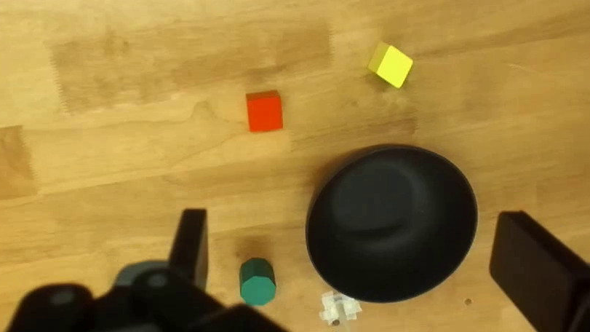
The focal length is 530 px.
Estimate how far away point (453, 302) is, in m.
0.63
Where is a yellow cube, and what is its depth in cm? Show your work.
Pixel: (393, 65)
Opposite edges: (374, 54), (407, 75)
Size in the image = sqrt((407 - 374)**2 + (75 - 54)**2) = 39 px
Actual size ~ 3.8 cm
Distance = focal length * actual size / size in the image = 530 * 3.8 / 39 = 51.6 cm
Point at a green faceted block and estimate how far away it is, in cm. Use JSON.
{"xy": [257, 282], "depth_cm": 56.8}
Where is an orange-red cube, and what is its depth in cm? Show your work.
Pixel: (266, 112)
Opposite edges: (262, 92), (266, 131)
Size in the image = sqrt((266 - 262)**2 + (131 - 92)**2) = 39 px
Actual size ~ 3.9 cm
Distance = focal length * actual size / size in the image = 530 * 3.9 / 39 = 53.0 cm
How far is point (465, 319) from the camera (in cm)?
64.0
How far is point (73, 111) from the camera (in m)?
0.54
